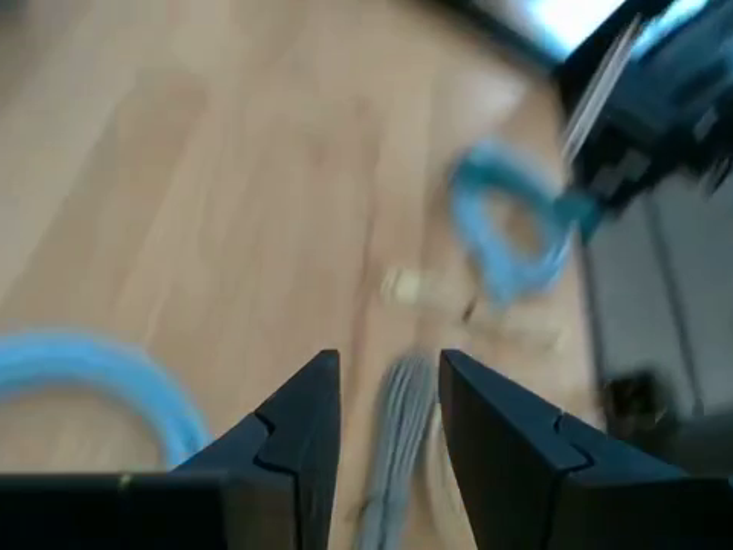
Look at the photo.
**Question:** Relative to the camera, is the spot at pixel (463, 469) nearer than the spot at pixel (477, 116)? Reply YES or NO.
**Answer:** YES

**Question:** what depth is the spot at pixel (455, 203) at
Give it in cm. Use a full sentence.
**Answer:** Judging by eye, the spot at pixel (455, 203) is 42.4 cm from the camera.

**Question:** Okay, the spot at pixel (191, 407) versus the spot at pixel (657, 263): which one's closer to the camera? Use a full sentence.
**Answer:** Of the spot at pixel (191, 407) and the spot at pixel (657, 263), the one in front from the camera's view is the spot at pixel (191, 407).

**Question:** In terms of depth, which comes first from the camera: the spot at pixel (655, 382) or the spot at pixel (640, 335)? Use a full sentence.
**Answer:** Depth-wise, of the spot at pixel (655, 382) and the spot at pixel (640, 335), the nearer is the spot at pixel (655, 382).

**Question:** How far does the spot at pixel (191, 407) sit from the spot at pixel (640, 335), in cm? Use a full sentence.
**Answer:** Between the spot at pixel (640, 335) and the spot at pixel (191, 407), the distance is 226.4 cm.

